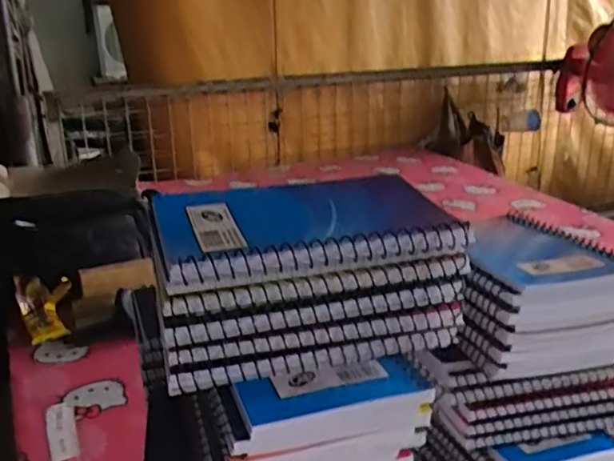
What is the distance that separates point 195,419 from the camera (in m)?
0.294

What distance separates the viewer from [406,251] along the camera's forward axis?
26.5cm

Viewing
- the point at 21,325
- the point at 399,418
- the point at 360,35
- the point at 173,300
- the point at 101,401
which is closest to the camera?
the point at 173,300

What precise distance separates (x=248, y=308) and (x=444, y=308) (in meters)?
0.089

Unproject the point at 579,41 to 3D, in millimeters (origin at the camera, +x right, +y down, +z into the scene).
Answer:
(1004, -697, 2332)

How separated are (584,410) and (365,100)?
1.609 meters

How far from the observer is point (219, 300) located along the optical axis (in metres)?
0.247

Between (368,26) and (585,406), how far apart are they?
5.649ft

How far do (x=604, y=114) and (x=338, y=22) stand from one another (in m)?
1.074

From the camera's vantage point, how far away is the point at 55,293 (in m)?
1.038

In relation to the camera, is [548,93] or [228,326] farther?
[548,93]

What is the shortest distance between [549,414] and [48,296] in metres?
0.872

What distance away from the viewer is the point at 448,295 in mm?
277

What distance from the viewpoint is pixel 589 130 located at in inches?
91.26

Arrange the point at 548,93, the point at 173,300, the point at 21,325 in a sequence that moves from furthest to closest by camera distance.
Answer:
the point at 548,93 > the point at 21,325 > the point at 173,300

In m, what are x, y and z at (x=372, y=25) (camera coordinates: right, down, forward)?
(0.204, -0.634, 1.955)

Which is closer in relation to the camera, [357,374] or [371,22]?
[357,374]

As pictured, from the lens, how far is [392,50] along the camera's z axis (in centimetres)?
205.7

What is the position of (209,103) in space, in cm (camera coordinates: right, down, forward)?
(-26.4, -34.1, 170.3)

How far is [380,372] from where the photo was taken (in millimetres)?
278

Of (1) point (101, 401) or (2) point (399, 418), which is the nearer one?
(2) point (399, 418)

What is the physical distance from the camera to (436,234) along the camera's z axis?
0.269 meters

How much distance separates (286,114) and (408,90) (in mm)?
418
